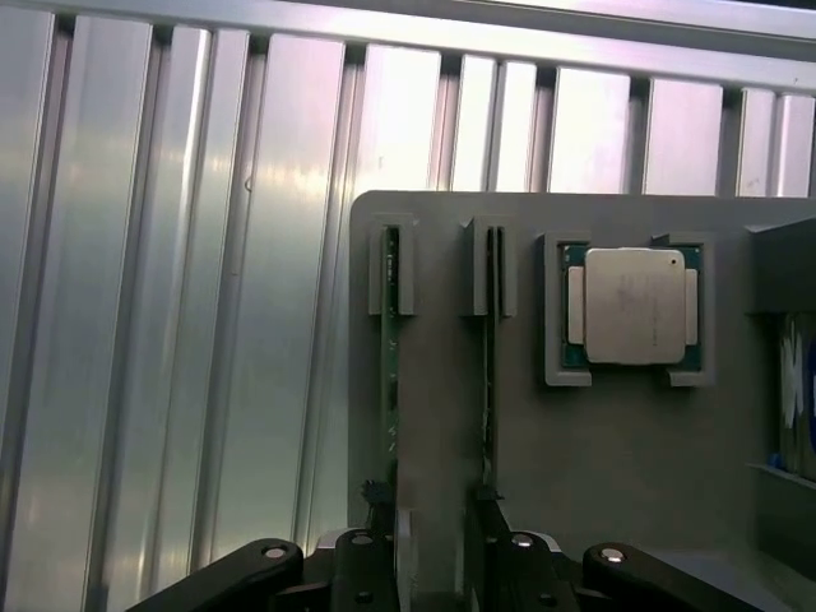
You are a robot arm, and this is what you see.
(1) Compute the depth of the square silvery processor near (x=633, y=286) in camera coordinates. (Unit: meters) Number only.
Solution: 0.185
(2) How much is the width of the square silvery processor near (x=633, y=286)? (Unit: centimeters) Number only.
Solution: 3.7
